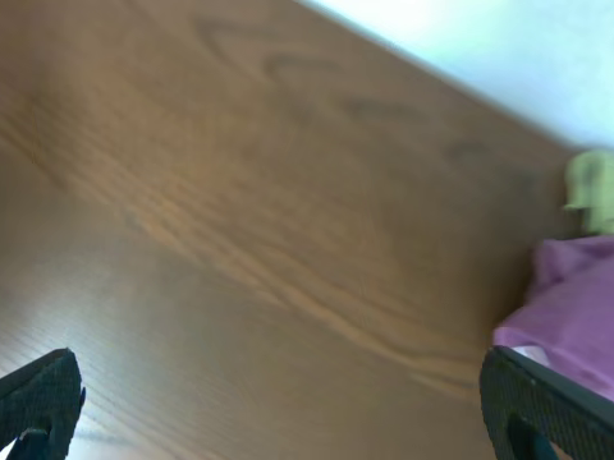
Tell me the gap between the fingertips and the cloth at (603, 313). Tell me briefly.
It measures 44.7 cm.
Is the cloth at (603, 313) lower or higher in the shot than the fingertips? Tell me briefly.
In the shot, the cloth at (603, 313) appears higher than the fingertips.
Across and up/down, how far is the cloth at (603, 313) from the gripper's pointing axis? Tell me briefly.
It's 32.0 cm to the right and 17.1 cm down.
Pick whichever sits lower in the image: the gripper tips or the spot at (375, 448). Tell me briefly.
The spot at (375, 448) is lower in the image.
